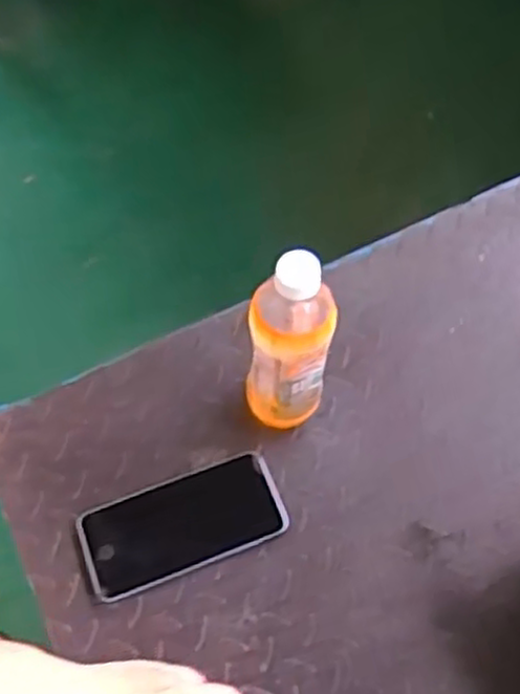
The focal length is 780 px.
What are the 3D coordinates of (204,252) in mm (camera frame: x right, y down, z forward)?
(-134, -232, 1923)

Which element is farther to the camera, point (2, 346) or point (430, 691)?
point (2, 346)

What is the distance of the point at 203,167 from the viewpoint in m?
2.035

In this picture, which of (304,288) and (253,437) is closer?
(304,288)

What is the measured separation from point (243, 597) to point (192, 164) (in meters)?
1.523

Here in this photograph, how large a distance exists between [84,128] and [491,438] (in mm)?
1463

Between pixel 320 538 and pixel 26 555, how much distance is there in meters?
0.247

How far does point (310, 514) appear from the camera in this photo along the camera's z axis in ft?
2.227

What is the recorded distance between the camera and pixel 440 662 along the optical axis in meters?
0.628

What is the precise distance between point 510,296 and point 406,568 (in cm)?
30.5

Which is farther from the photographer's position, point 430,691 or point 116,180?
point 116,180

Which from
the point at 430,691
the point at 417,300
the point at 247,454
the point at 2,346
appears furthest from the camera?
the point at 2,346

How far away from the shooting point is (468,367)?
75.5cm

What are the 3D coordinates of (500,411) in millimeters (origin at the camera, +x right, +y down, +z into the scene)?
(227, 61, 732)

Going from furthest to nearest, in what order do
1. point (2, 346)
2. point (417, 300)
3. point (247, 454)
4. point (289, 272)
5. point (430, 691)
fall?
point (2, 346), point (417, 300), point (247, 454), point (430, 691), point (289, 272)

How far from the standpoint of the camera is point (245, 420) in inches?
28.19

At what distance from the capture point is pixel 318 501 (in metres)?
0.687

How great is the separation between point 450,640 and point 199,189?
5.030ft

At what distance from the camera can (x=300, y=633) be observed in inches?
25.06

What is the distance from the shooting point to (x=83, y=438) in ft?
2.312

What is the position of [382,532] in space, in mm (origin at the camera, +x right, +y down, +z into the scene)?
(106, 160, 676)

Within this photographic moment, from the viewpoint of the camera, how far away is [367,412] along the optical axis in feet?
2.406

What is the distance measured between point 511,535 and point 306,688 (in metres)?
0.215
